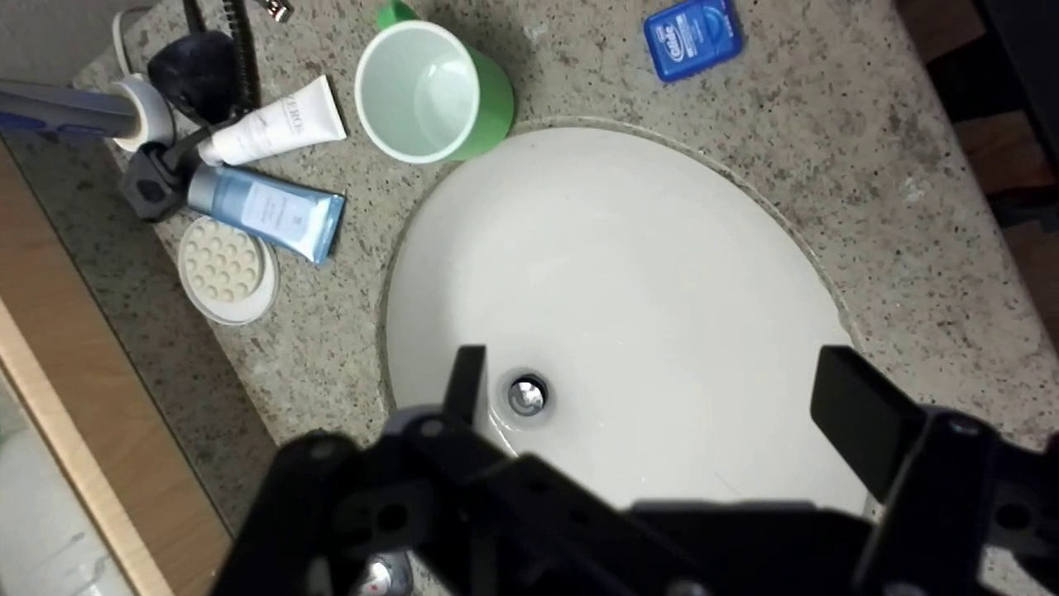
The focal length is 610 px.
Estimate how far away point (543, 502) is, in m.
0.088
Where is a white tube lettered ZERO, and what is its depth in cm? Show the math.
Position in the image: (295, 122)
Endpoints: (199, 155), (336, 106)
Span in the image = √((336 - 199)² + (155 - 106)²) = 145 px
True span ≈ 11.3 cm
Depth = focal length × true span / span in the image = 610 × 11.3 / 145 = 47.5 cm
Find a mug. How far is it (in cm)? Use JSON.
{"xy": [432, 88], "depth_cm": 40.3}
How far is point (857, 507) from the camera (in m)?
0.416
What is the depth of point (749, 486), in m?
0.438
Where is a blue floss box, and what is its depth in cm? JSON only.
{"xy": [692, 31], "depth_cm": 36.4}
